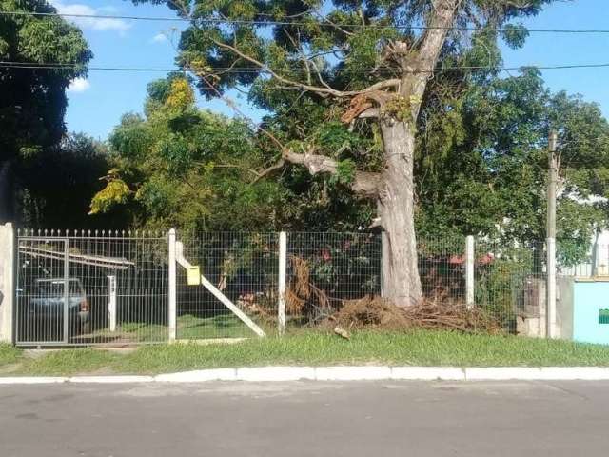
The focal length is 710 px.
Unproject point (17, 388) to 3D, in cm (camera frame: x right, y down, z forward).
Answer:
(-391, 218, 965)

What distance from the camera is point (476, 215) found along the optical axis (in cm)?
1567

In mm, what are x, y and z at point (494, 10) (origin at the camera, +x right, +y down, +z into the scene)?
(4095, -4690, 15281)

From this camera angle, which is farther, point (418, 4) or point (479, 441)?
point (418, 4)

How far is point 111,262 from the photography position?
490 inches

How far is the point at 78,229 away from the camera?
23.9 meters

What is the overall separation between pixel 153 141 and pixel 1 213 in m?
7.50

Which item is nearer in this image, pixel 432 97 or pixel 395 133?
pixel 395 133

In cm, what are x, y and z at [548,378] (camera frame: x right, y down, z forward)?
(358, 220, 1038)

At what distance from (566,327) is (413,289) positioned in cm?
299

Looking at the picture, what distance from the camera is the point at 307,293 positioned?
13078 millimetres

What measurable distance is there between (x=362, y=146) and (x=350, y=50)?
2021 millimetres

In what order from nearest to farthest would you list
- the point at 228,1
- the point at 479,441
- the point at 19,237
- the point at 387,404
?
the point at 479,441
the point at 387,404
the point at 19,237
the point at 228,1

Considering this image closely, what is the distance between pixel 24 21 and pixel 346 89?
713 cm

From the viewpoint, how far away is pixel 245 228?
18125 millimetres

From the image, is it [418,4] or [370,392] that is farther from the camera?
[418,4]

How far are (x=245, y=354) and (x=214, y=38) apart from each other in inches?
280

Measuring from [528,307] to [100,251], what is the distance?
8078 millimetres

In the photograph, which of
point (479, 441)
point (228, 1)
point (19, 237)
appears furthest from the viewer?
point (228, 1)

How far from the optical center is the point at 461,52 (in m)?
15.4

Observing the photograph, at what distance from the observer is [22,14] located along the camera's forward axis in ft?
49.2

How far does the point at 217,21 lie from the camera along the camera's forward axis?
14.8m

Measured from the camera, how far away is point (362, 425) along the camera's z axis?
7.43m
